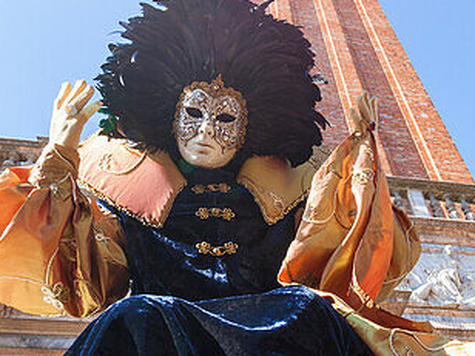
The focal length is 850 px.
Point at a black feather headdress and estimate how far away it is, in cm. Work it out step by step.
Position in the image: (207, 56)
Edge pixels: (110, 53), (320, 90)
Apparent size = √((320 - 110)² + (90 - 53)²) = 213 px
Physical size ≈ 47.3 cm
Distance from the camera = focal length × physical size / apparent size = 850 × 47.3 / 213 = 188.8 cm
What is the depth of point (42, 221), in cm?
151.8
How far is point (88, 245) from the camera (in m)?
1.582
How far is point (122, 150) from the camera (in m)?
1.834
